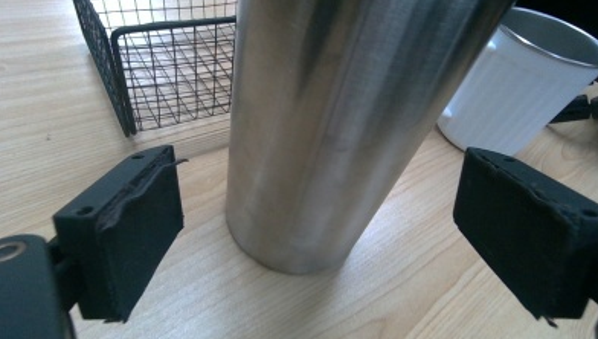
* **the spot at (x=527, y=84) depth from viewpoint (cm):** 24.0
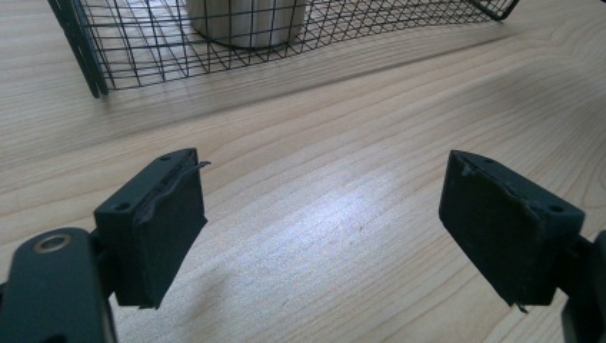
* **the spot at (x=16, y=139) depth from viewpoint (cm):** 15.1
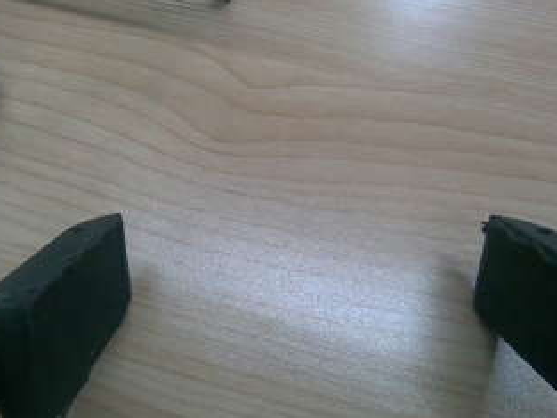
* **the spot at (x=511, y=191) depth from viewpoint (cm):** 11.5
